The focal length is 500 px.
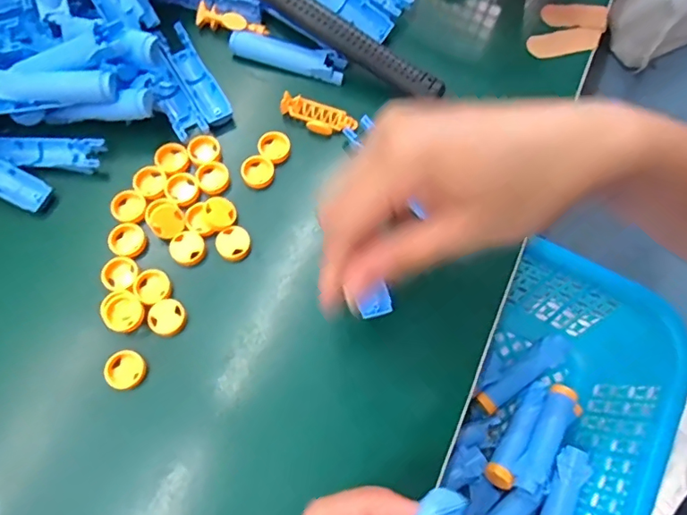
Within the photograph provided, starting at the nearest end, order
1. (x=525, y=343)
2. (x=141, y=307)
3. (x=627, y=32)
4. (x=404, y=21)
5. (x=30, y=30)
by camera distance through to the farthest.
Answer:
(x=141, y=307), (x=30, y=30), (x=404, y=21), (x=525, y=343), (x=627, y=32)

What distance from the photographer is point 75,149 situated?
0.303m

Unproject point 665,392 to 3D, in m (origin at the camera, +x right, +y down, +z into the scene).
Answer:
(0.202, 0.085, 0.313)

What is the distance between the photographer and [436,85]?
0.315m

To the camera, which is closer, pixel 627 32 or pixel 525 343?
pixel 525 343

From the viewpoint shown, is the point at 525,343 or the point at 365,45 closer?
the point at 365,45

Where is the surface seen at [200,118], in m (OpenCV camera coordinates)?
(-0.088, -0.086, 0.308)

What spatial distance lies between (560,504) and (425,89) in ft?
0.913

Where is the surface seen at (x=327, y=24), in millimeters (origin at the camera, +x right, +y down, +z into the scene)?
(-10, -144, 309)

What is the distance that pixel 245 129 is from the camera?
330 millimetres

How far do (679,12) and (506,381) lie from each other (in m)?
1.264

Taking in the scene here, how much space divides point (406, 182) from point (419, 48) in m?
0.221

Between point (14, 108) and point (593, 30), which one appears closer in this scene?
point (14, 108)

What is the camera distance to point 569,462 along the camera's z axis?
329mm

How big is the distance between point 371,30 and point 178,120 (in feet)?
0.473

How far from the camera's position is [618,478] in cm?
31.3

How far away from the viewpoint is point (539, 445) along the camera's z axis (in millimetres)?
339

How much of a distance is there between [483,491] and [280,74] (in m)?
0.317

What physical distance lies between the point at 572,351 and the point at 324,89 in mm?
273

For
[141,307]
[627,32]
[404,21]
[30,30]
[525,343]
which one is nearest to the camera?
[141,307]

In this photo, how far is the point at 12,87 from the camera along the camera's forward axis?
0.284 meters

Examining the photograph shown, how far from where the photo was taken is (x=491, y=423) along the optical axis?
36.6 centimetres

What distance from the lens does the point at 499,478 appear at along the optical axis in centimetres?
33.3
